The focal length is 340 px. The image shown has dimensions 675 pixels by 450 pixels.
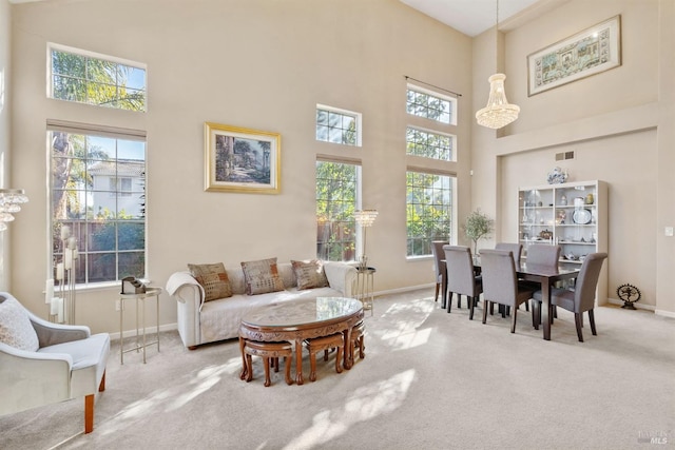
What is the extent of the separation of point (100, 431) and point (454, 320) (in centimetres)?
379

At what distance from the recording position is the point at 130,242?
3973 mm

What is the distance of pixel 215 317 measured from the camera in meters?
3.56

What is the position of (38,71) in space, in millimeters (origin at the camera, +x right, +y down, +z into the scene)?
(-3041, -1566, 3436)

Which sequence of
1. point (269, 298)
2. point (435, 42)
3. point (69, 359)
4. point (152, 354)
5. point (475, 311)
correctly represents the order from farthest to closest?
point (435, 42) → point (475, 311) → point (269, 298) → point (152, 354) → point (69, 359)

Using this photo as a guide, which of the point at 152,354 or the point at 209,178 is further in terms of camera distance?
the point at 209,178

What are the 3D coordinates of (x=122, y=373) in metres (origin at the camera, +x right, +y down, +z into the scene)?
(-1.86, 1.29, 2.93)

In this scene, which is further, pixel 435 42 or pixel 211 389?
pixel 435 42

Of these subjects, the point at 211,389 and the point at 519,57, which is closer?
the point at 211,389

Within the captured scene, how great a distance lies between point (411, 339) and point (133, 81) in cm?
439

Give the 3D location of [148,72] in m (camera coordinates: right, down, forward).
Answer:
(-2.23, -1.80, 3.99)

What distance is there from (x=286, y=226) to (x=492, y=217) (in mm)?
4400

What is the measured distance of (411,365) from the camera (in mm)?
3070

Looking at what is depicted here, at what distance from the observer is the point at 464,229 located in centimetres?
711

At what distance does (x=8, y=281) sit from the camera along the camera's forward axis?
330 centimetres

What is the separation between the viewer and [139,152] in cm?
401

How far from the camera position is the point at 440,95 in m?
6.91

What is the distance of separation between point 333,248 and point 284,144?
1.82 m

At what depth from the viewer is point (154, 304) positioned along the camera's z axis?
13.3 feet

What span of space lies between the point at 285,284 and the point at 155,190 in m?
1.98

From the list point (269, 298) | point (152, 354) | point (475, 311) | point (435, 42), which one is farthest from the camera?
point (435, 42)

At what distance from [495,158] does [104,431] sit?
722cm

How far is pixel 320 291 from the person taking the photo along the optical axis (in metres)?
4.36
